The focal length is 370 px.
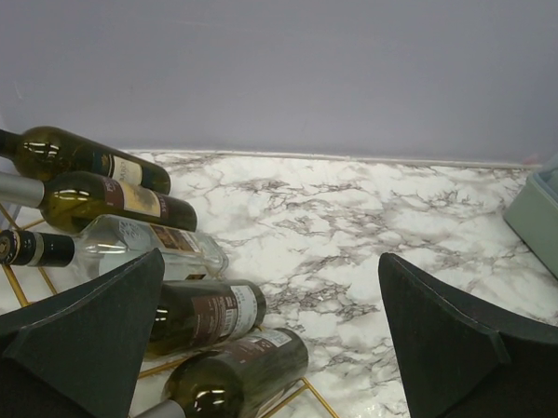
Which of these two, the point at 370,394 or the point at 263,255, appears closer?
the point at 370,394

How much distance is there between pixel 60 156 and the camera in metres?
0.432

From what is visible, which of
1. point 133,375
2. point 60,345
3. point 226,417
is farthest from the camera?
point 226,417

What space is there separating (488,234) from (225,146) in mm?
534

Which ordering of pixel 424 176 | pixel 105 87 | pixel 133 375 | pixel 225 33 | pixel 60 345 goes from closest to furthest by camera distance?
1. pixel 60 345
2. pixel 133 375
3. pixel 225 33
4. pixel 105 87
5. pixel 424 176

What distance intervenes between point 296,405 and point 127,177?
0.376m

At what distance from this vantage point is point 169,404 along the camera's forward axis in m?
0.259

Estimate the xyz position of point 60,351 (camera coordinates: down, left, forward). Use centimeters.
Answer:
(3.2, 4.9, 8.2)

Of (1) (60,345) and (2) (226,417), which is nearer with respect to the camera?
(1) (60,345)

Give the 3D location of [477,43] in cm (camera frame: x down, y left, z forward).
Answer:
(-28.0, -33.5, 60.7)

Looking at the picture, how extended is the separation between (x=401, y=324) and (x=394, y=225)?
0.568 meters

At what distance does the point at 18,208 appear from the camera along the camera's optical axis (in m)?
0.575

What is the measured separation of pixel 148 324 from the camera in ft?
0.440

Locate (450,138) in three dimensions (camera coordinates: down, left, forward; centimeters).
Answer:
(-15.1, -36.5, 76.8)

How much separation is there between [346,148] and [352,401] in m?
0.482

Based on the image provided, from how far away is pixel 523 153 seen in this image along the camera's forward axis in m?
0.829

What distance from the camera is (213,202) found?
2.090 ft

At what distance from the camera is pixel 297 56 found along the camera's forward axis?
1.955 ft

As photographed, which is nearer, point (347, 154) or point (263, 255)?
point (263, 255)

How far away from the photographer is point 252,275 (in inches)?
21.94

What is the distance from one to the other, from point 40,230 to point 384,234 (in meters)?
0.555

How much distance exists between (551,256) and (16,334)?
77.4 centimetres

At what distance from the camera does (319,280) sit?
56.7 centimetres
